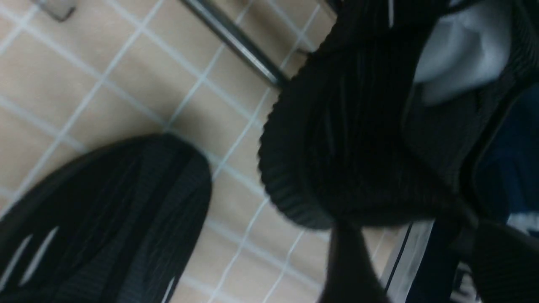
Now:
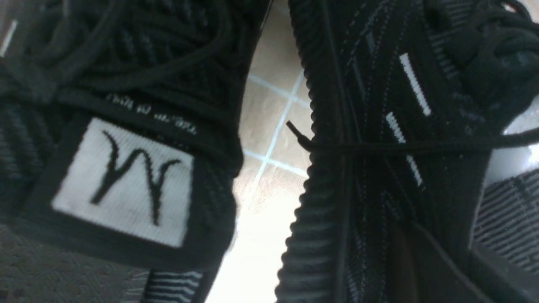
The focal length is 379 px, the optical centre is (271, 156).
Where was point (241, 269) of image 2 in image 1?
out of view
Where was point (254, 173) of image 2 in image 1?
out of view
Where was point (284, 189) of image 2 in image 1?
out of view
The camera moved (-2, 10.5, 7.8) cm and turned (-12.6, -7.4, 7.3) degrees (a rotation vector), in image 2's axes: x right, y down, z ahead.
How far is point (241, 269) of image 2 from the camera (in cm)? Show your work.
In image 1: out of view, so can't triangulate
Depth ≈ 23.7 cm
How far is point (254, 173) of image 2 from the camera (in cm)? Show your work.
In image 1: out of view, so can't triangulate
Depth ≈ 22.6 cm
